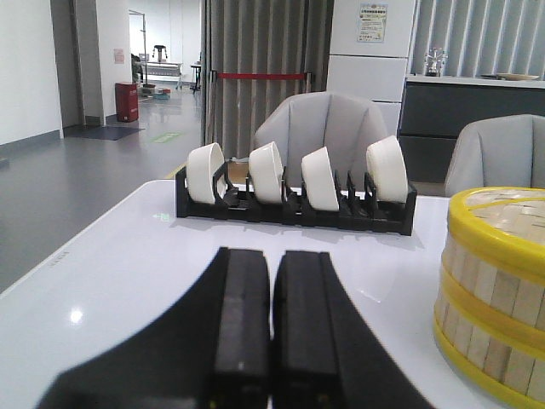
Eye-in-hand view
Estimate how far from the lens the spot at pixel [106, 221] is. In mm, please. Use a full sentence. The image puts the spot at pixel [106, 221] at a depth of 696 millimetres.
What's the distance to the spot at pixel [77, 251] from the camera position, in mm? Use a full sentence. In this image, the depth of the spot at pixel [77, 251] is roughly 586 millimetres.
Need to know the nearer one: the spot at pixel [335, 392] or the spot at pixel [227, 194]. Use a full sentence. Between the spot at pixel [227, 194] and the spot at pixel [335, 392], the nearer to the camera turns out to be the spot at pixel [335, 392].
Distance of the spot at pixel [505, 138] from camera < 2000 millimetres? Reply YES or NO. YES.
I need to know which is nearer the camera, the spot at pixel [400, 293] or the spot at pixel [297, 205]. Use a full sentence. When the spot at pixel [400, 293] and the spot at pixel [297, 205] are compared by distance to the camera, the closer is the spot at pixel [400, 293].
